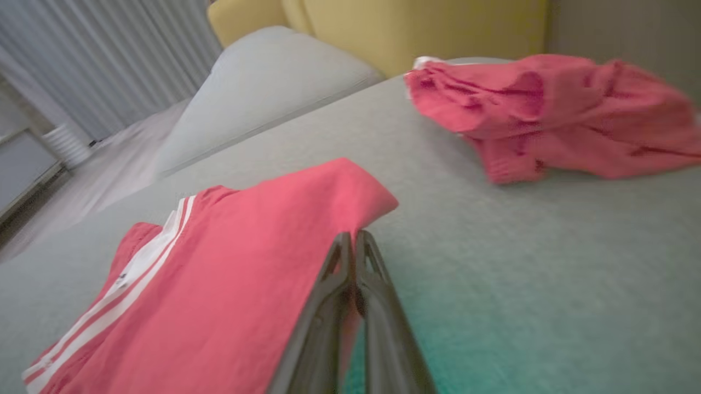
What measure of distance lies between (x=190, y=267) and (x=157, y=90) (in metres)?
3.812

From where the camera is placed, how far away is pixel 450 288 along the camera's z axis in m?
0.142

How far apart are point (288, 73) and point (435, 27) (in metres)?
0.348

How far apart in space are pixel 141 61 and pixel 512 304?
3.935 m

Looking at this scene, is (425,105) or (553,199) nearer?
(553,199)

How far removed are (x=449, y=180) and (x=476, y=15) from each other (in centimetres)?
44.6

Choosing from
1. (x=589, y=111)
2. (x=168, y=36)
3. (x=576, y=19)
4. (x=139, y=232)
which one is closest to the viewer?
(x=589, y=111)

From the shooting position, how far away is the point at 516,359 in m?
0.114

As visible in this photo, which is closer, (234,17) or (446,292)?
(446,292)

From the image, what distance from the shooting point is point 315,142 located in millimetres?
293

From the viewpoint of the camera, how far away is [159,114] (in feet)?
9.818

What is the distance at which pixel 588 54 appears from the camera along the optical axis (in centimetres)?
45.9

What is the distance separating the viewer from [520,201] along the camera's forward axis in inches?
6.49

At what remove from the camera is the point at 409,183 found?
7.94 inches

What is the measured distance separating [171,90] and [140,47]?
46.7cm

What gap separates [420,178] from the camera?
202 mm

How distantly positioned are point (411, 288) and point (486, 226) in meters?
0.060

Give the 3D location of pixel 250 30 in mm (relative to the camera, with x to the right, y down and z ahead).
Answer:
(-839, -1577, 2213)

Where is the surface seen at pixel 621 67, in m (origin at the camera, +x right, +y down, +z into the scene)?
(0.154, -0.086, 0.144)

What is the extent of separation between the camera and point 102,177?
1.946 meters

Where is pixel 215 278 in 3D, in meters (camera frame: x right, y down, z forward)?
(-0.076, 0.034, 0.151)

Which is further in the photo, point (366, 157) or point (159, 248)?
point (366, 157)

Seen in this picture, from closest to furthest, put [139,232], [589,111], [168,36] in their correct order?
[589,111]
[139,232]
[168,36]
